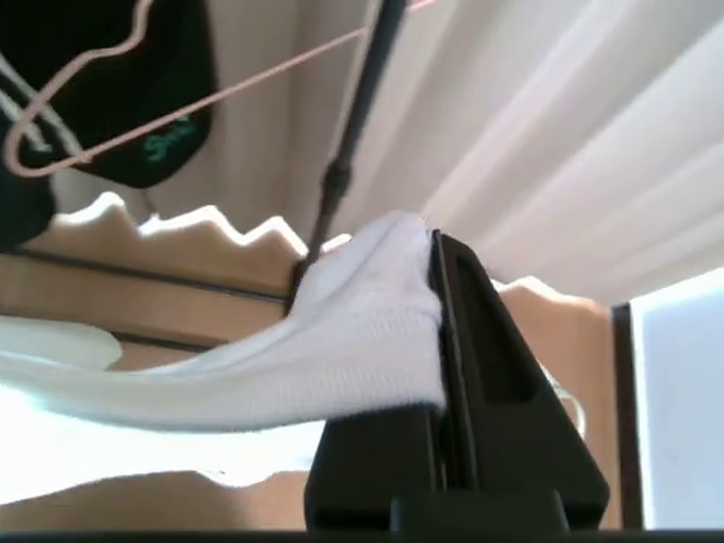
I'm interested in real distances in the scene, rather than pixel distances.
Determine the distance from point (560, 319) to point (712, 264). Roughly is fine. Answer: approximately 0.5 m
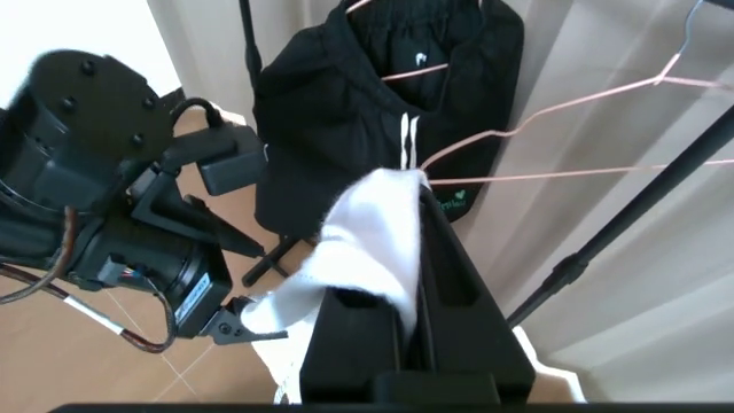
Determine the distance from point (226, 104) to point (110, 184). Roughly is fine. Answer: approximately 1.6 m
